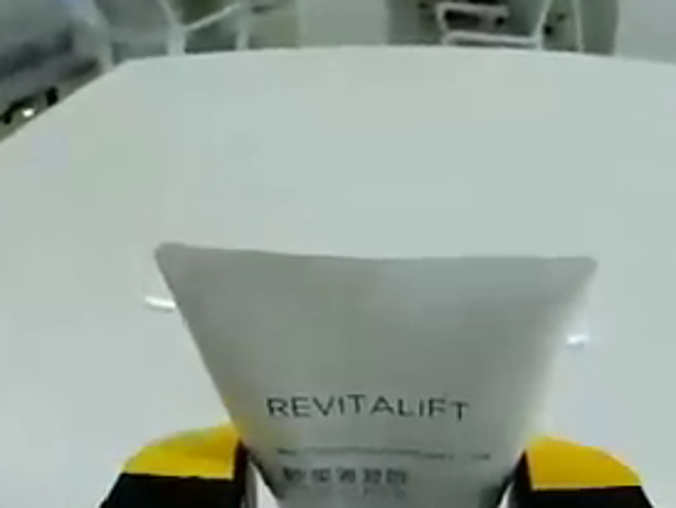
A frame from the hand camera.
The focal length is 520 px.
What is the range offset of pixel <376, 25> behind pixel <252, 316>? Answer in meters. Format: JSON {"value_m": 1.87}
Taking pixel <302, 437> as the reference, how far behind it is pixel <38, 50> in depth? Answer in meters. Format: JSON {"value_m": 2.03}
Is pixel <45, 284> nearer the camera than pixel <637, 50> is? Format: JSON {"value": true}
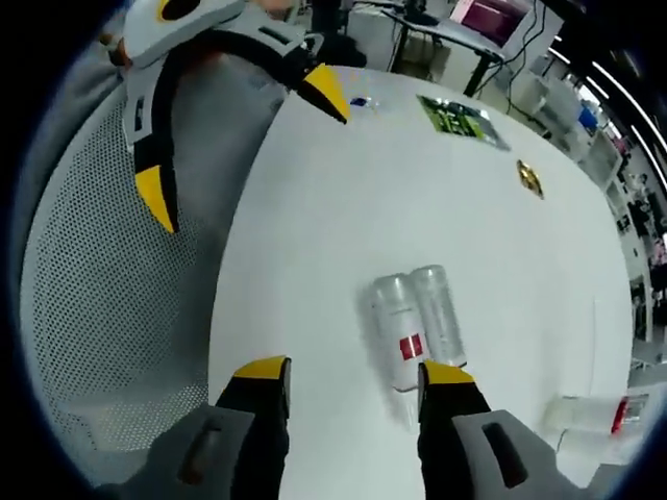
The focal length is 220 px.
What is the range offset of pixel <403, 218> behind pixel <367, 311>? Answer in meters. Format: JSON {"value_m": 0.03}
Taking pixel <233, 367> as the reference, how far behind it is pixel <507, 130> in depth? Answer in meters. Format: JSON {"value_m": 0.16}
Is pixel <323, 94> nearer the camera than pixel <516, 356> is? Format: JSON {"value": true}
